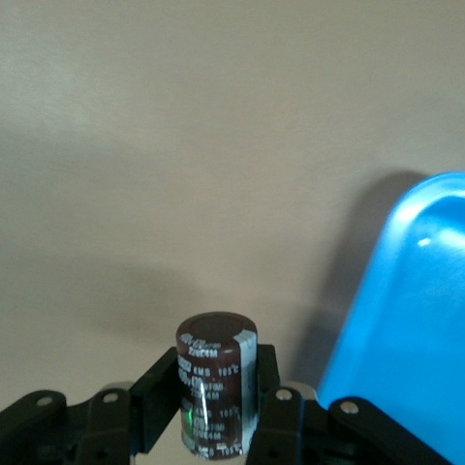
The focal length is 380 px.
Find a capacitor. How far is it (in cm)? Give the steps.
Pixel: (216, 389)
Edges: (181, 386), (255, 385)
Size in the image = sqrt((255 - 181)^2 + (386 - 385)^2) = 74 px
Real size: about 2.6 cm
Distance = focal length * real size / size in the image = 380 * 2.6 / 74 = 13.4 cm
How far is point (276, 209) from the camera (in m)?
0.222
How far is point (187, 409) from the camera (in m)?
0.129
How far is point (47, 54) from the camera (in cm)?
20.8
